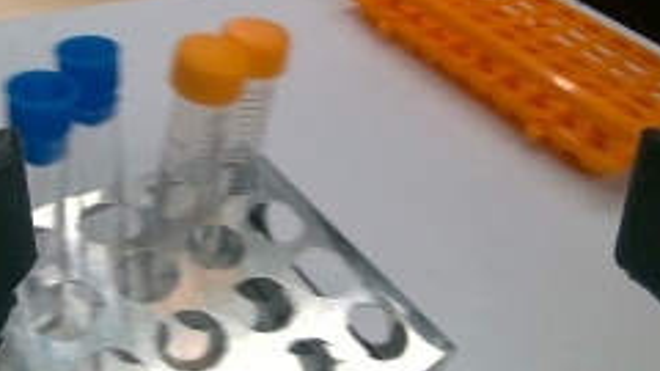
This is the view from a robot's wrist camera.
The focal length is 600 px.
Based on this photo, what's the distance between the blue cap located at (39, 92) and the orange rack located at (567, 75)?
0.341m
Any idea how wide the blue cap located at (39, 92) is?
0.012m
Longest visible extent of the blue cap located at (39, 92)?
0.021m
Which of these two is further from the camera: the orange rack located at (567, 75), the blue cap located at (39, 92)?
The orange rack
